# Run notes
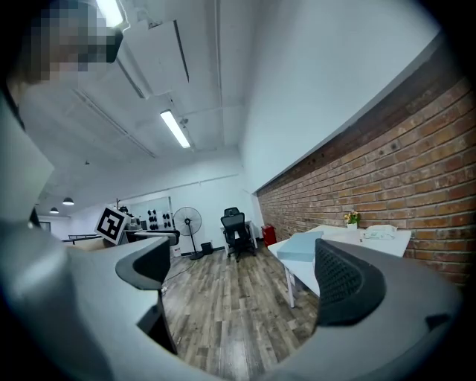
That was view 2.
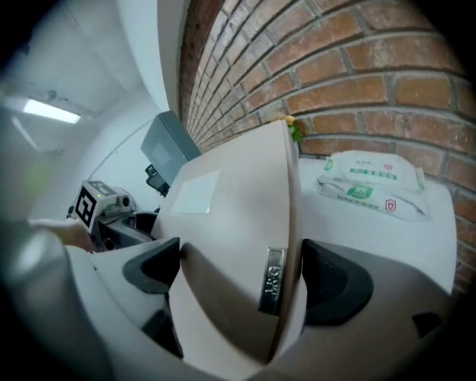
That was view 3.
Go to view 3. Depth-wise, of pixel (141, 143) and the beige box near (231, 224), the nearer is the beige box near (231, 224).
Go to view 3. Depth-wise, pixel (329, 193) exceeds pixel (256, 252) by 0.1 m.
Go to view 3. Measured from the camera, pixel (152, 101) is 1.9 m away.
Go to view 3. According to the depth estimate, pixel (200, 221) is 0.1 m from the camera.
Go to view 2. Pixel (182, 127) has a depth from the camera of 2.3 m.
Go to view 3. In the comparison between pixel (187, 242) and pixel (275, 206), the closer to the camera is pixel (275, 206).
